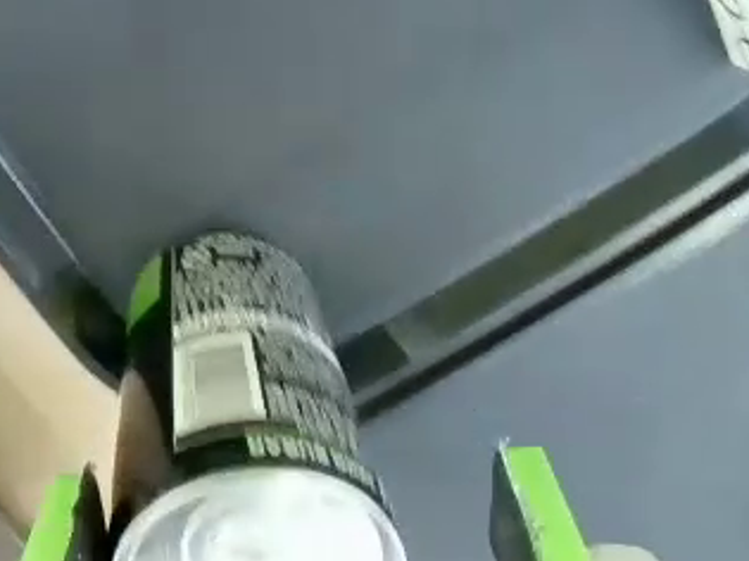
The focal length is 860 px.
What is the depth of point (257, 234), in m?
0.237
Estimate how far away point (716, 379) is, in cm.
27.3
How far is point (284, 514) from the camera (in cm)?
13.0
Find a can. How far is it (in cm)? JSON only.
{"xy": [260, 552], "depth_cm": 13.1}
